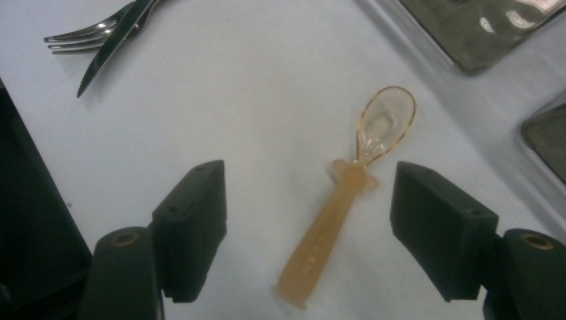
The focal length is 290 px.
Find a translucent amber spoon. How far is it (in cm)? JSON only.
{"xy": [387, 115], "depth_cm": 17.5}
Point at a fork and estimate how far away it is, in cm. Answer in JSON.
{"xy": [82, 42], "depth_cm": 18.5}
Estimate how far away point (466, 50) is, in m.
0.16
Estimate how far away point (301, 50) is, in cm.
18.5
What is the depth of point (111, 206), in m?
0.17
